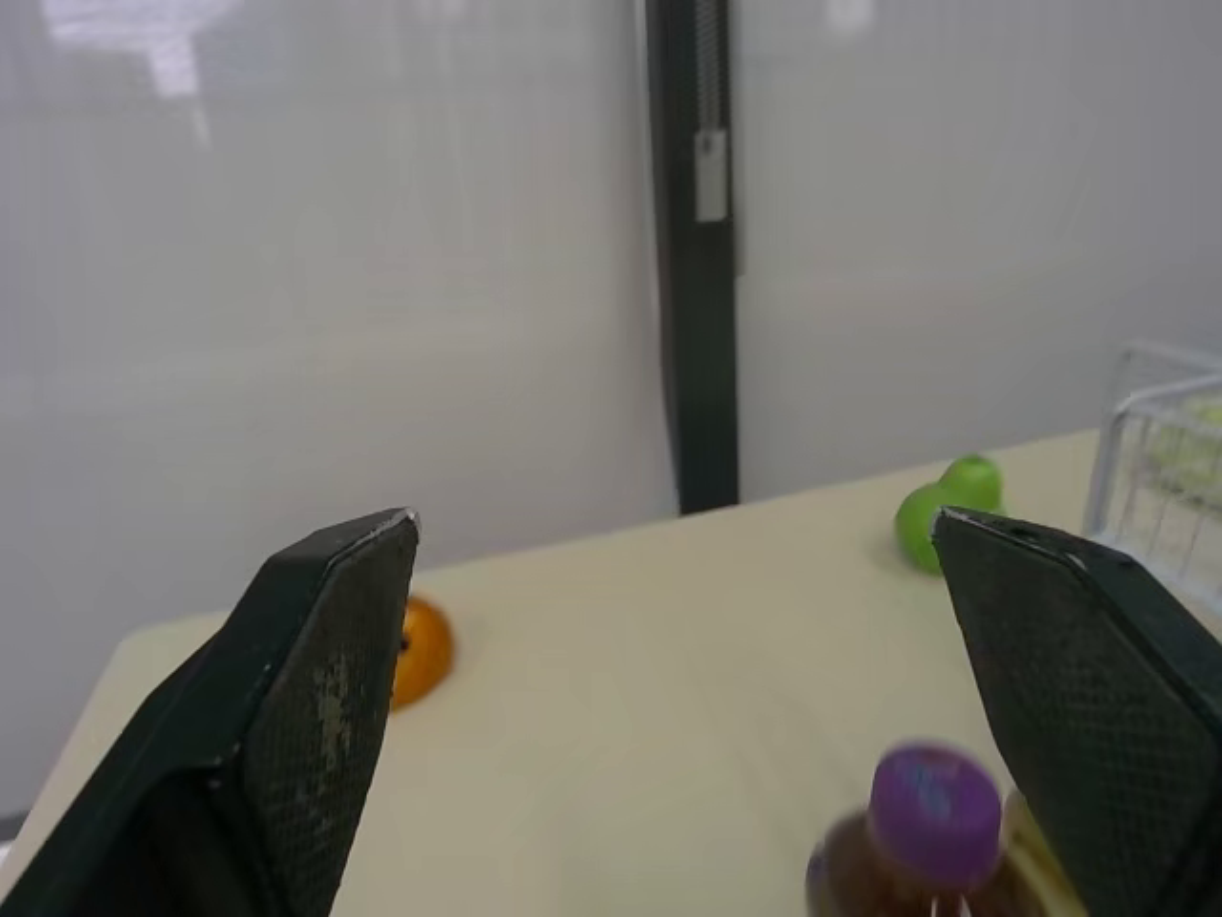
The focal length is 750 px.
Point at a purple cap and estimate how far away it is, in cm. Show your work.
Position in the image: (936, 803)
Opposite edges: (869, 813), (998, 820)
Span in the image = sqrt((998 - 869)^2 + (820 - 813)^2) = 129 px
True span: about 2.9 cm
Distance from the camera = focal length * true span / span in the image = 750 * 2.9 / 129 = 16.9 cm
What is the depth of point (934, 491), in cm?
52.7
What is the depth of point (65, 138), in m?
0.54
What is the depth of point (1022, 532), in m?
0.09
